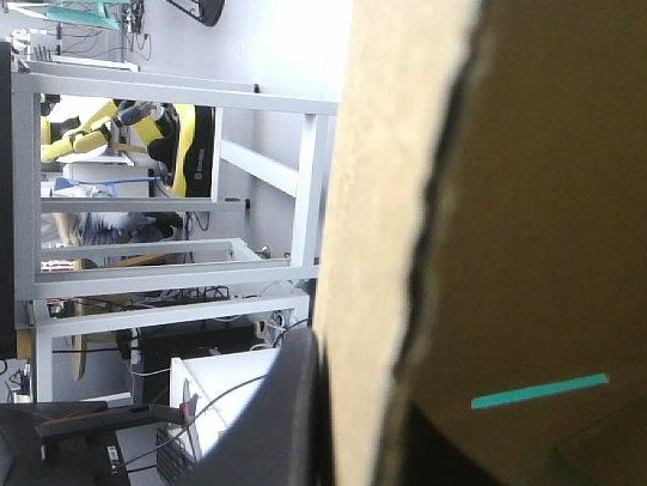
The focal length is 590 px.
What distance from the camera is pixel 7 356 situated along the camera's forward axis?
1748mm

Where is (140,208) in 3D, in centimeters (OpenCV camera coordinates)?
(-95.5, -17.9, 309.5)

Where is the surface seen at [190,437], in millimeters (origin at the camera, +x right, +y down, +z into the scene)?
(-360, 527, 1643)

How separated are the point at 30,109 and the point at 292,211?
3.731ft

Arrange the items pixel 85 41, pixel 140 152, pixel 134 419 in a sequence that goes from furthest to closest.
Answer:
pixel 85 41 → pixel 140 152 → pixel 134 419

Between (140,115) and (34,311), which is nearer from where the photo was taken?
(34,311)

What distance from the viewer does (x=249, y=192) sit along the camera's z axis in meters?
2.983

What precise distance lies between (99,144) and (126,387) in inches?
64.46

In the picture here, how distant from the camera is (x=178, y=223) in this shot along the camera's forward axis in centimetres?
364.1

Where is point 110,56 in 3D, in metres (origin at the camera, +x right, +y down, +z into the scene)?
(-2.035, -1.783, 5.623)

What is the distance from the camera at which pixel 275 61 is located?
2615mm

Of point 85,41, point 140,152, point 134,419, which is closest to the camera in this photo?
point 134,419

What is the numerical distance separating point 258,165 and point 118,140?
140.9cm

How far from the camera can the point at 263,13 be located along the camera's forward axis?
107.34 inches

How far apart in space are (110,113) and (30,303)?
6.346 feet

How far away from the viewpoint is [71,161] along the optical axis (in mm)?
3484

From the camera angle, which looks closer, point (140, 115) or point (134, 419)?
point (134, 419)

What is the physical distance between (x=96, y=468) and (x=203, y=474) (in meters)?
1.641

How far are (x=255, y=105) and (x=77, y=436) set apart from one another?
112.3 centimetres

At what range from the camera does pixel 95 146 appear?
3430mm

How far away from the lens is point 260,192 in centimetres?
285.6

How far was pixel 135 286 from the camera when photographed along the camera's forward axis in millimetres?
1910

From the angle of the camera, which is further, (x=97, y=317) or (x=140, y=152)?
(x=140, y=152)
